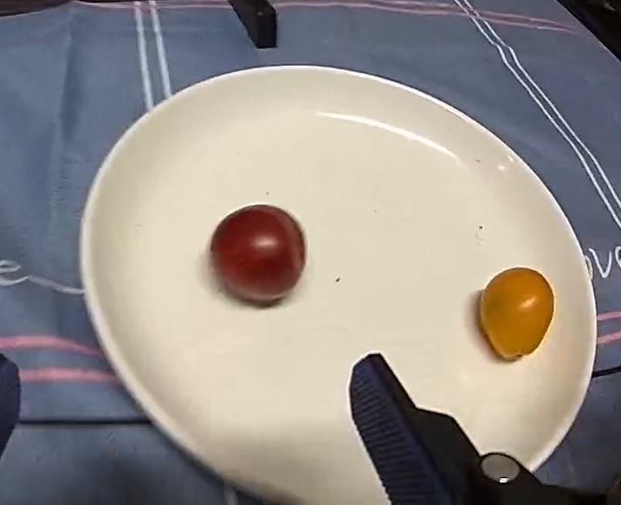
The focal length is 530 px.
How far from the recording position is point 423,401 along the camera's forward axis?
230 millimetres

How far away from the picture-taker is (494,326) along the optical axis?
0.243 metres

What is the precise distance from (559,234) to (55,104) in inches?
12.07

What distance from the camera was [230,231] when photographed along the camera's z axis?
215 mm

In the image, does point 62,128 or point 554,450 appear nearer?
point 554,450

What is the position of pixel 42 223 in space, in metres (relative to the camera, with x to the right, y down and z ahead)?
(-0.130, -0.013, 0.236)

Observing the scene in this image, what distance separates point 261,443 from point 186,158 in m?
0.150

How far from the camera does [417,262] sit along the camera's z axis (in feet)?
0.908

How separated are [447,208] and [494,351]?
0.091 metres

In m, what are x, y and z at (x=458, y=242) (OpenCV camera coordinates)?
(0.084, -0.005, 0.292)

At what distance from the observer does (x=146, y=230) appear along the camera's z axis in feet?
0.780

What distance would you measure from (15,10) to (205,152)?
0.236 metres

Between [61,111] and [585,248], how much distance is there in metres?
0.341

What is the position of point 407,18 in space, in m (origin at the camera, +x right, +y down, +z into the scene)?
(0.095, -0.203, 0.440)

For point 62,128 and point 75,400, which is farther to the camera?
point 62,128

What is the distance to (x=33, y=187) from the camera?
0.248 metres

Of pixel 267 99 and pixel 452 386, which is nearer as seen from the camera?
pixel 452 386

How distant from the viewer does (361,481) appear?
0.198 m

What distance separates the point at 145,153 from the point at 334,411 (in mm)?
151

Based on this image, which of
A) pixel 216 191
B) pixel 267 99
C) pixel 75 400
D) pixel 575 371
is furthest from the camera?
pixel 267 99

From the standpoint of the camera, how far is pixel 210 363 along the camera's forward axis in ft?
0.702

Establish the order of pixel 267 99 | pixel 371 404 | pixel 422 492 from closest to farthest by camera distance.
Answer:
pixel 422 492, pixel 371 404, pixel 267 99

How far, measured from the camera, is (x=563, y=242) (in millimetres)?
276
